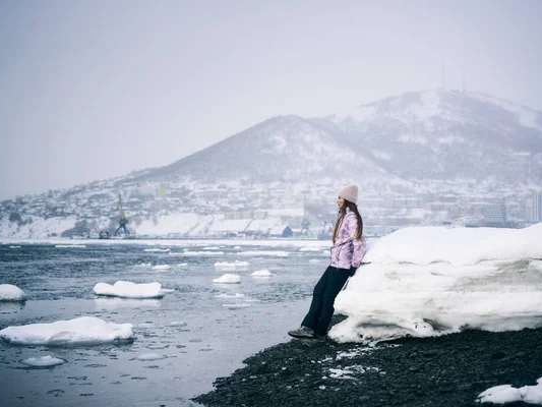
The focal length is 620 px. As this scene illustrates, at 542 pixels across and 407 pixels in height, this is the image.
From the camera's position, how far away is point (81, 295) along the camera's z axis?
21773mm

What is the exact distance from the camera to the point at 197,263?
1879 inches

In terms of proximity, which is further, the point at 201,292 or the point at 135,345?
the point at 201,292

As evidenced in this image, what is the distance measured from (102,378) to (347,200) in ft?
15.6

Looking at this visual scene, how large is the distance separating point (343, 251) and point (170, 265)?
3609cm

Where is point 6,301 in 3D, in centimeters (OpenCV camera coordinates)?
(-823, 306, 1923)

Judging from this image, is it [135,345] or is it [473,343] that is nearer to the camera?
[473,343]

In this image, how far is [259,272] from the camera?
32433mm

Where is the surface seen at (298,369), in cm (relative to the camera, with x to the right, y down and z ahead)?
(39, 235, 875)

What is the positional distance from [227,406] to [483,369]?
315cm

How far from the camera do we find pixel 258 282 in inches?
1103

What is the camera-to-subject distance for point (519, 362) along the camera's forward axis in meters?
7.57

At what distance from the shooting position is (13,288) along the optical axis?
1973 centimetres

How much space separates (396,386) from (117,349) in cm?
601

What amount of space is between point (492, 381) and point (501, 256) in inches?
113

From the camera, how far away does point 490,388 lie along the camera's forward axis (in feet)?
21.9

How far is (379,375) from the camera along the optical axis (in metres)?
7.96

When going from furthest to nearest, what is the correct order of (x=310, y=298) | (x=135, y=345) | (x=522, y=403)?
(x=310, y=298)
(x=135, y=345)
(x=522, y=403)

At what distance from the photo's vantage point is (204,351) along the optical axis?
11.4 m

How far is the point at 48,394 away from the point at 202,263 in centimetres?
3950

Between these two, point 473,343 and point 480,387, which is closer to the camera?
point 480,387

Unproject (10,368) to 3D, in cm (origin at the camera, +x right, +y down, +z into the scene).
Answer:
(-413, 262, 981)

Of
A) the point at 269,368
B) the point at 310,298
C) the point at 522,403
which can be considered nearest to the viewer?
the point at 522,403
